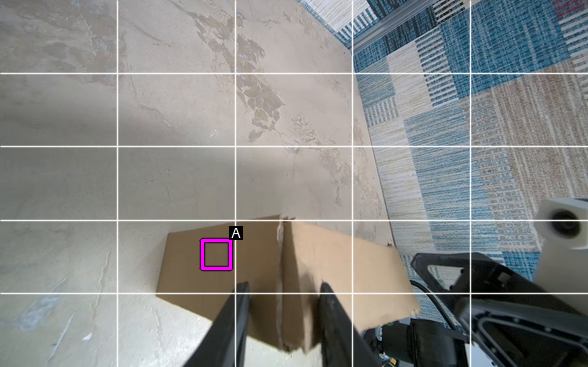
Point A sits 0.053 meters from the gripper's fingertips.
